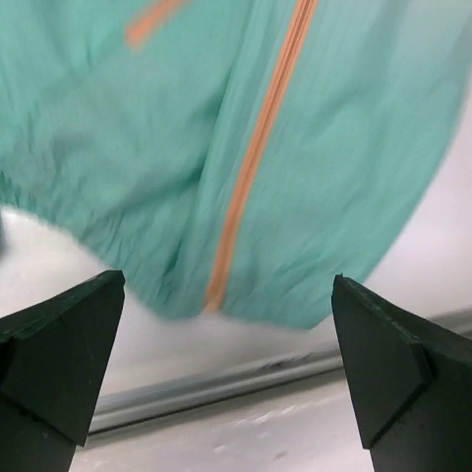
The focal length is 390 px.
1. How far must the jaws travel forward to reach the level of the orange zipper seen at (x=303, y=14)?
7.6 in
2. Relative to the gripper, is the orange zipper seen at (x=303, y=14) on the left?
no
